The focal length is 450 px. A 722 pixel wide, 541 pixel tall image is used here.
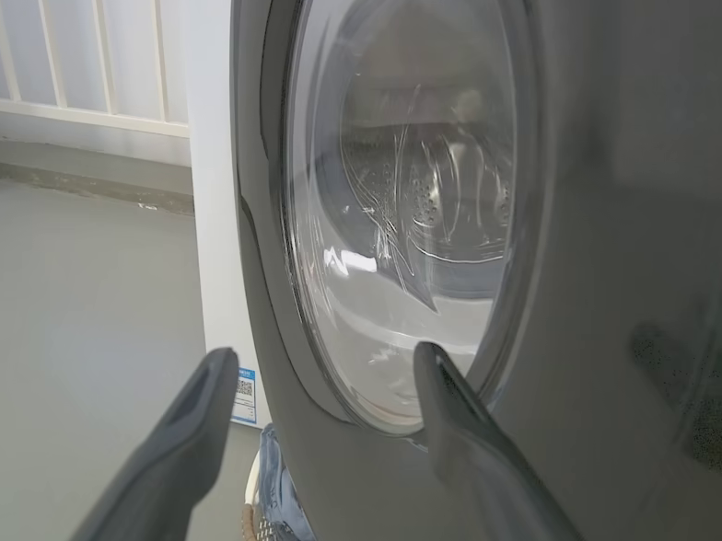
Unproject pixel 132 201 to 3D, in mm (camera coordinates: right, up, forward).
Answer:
(-676, 202, 1307)

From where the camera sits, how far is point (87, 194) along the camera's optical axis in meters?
1.310

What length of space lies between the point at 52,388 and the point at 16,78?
1.009 metres

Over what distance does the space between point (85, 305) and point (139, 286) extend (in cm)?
11.6

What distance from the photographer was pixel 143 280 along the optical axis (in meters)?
0.983

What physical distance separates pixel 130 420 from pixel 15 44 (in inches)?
44.72

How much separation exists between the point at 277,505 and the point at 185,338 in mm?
478

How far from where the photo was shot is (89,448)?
0.594 m

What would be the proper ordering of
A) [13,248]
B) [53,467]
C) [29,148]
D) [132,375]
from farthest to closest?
[29,148] > [13,248] > [132,375] > [53,467]

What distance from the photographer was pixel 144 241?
3.729 feet

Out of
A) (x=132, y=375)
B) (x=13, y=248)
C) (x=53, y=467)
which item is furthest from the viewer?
(x=13, y=248)

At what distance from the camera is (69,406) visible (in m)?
0.652

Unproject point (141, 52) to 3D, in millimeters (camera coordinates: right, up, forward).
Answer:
(-562, 558, 1130)

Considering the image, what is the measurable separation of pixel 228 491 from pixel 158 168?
1.067m

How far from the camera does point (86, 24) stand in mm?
1111

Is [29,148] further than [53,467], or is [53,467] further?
[29,148]

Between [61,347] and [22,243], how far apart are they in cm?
46.9

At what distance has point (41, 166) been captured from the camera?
1.254m

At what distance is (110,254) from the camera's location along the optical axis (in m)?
1.062

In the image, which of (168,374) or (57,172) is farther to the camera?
(57,172)

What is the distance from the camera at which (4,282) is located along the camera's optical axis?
90.9cm

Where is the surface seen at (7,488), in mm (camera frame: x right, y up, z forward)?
(-438, -271, 524)
